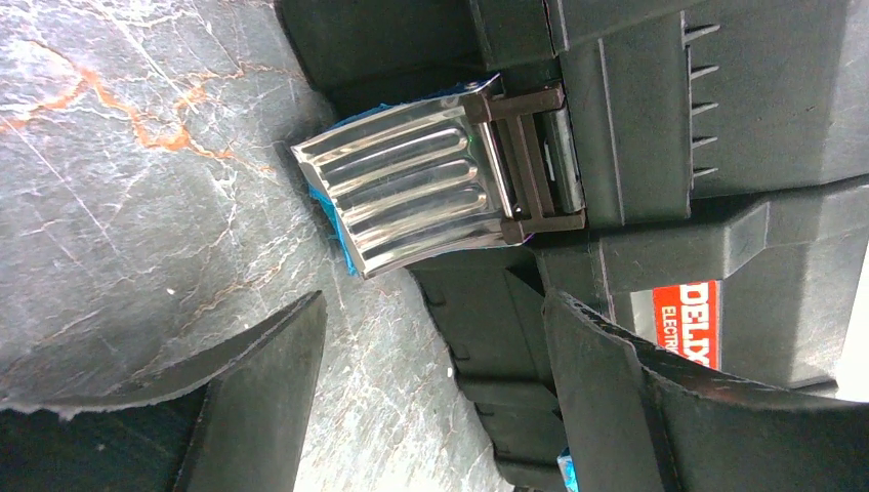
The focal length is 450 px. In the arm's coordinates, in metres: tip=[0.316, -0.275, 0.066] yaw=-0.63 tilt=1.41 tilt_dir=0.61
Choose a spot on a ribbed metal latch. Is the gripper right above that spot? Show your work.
Ribbed metal latch: at (421, 190)
Spot straight below the gripper: (302, 316)
Offset right in the picture ≈ -0.001 m
Offset up in the picture ≈ 0.042 m
Picture right, in the arm's axes = (cos(yaw), sin(yaw)) = (cos(-0.63), sin(-0.63)) = (0.808, -0.589)
Picture up, in the arm's axes = (-sin(yaw), cos(yaw)) = (0.589, 0.808)
Move = offset right · picture right + offset up · picture up = -0.001 · (0.808, -0.589) + 0.042 · (0.589, 0.808) = (0.024, 0.035) m
Target = tip + move = (0.316, -0.275) + (0.024, 0.035) = (0.340, -0.240) m
Length of the move = √(0.024² + 0.035²) = 0.042 m
Lined up (within 0.02 m)? 0.042 ≥ 0.02, so no
